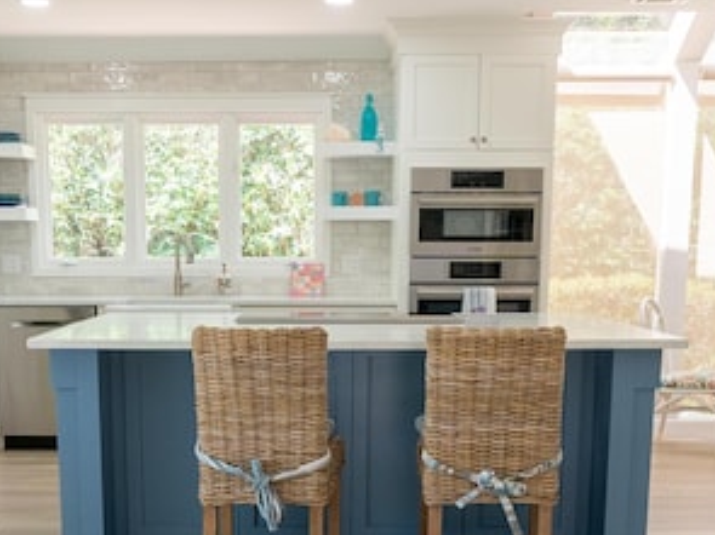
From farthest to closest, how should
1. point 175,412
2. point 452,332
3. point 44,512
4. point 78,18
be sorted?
point 78,18, point 44,512, point 175,412, point 452,332

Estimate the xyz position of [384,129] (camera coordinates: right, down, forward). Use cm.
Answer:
(17, -93, 451)

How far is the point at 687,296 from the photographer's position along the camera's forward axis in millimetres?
4569

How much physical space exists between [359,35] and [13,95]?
93.2 inches

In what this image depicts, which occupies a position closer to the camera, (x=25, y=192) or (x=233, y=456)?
(x=233, y=456)

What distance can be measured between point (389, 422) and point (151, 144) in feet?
9.52

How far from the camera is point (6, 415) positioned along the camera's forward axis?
4061 mm

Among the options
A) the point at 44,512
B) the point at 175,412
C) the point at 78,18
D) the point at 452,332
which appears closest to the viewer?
the point at 452,332

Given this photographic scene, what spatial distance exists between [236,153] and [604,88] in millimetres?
2542

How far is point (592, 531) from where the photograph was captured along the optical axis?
104 inches

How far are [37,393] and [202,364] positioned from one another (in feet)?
8.27

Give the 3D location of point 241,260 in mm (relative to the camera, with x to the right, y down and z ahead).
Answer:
(-813, -53, 4627)

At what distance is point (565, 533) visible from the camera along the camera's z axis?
2695 mm

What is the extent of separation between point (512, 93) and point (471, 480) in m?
2.65

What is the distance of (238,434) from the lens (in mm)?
2103

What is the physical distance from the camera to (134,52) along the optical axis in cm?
442

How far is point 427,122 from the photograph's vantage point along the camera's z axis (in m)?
4.07

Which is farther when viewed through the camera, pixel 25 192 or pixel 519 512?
pixel 25 192

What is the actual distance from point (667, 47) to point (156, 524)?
13.7 feet

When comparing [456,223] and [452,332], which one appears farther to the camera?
[456,223]

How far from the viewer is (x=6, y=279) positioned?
14.8 feet

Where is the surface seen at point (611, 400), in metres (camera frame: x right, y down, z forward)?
(0.91, 0.48, 2.46)

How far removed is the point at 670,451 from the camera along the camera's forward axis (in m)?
4.21
